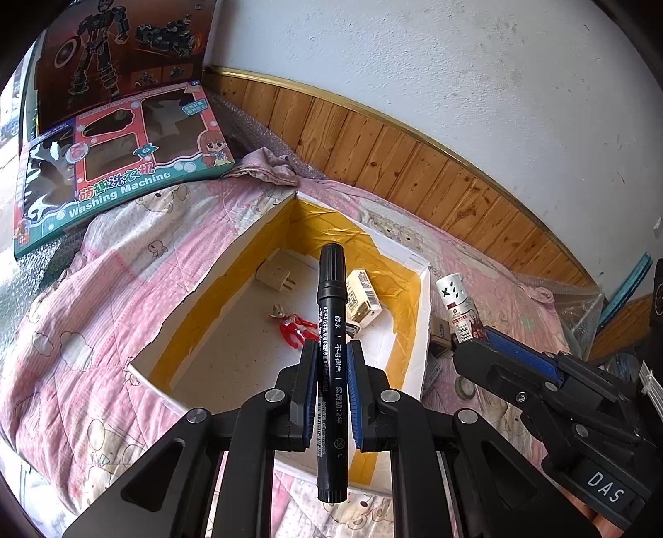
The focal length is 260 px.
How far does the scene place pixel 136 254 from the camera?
30.1cm

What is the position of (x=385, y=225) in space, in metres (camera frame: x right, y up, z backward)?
(0.135, 0.138, -0.617)

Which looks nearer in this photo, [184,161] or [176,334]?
[176,334]

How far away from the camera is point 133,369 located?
13.2 cm

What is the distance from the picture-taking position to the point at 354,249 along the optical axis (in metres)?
0.380

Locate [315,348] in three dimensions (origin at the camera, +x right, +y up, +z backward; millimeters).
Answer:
(-7, -31, -113)

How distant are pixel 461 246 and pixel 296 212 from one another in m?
0.552

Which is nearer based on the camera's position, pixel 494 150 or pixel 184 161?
pixel 184 161

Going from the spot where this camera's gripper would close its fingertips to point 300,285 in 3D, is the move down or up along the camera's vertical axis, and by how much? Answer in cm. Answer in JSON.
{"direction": "up", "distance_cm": 2.7}

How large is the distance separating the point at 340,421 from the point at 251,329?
0.245 metres

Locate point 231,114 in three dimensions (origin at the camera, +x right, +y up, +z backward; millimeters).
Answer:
(-259, 434, -522)

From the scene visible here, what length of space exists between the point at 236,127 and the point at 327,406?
26.83 inches

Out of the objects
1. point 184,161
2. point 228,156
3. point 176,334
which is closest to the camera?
point 176,334

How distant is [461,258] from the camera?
2.184ft

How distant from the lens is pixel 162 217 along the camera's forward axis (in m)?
0.338

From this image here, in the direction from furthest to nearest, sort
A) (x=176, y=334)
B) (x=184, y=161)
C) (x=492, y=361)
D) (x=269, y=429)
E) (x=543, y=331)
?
(x=543, y=331)
(x=184, y=161)
(x=176, y=334)
(x=492, y=361)
(x=269, y=429)

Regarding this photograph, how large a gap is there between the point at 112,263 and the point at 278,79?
1.801ft

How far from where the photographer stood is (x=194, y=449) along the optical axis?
5.1cm

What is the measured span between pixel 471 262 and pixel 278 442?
2.504ft

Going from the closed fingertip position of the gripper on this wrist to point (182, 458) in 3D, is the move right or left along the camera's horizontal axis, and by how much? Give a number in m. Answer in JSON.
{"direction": "left", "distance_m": 0.039}

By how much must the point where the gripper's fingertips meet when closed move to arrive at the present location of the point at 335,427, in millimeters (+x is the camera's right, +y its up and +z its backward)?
(2, -29, 32)

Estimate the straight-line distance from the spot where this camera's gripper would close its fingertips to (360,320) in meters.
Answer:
0.240

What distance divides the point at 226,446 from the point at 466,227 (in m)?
0.774

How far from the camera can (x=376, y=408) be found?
0.250ft

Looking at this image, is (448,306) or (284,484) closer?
(448,306)

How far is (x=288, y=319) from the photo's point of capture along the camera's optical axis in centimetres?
33.3

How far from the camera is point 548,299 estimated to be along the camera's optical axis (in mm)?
668
